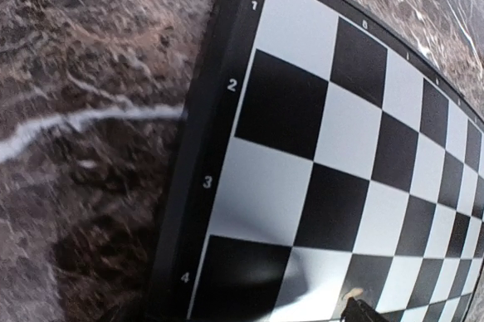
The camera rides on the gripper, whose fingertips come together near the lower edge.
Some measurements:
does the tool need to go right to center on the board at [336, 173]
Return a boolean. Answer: True
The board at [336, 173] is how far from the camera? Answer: 11.1 centimeters.
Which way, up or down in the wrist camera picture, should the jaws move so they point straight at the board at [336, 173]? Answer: Up, in its own frame.
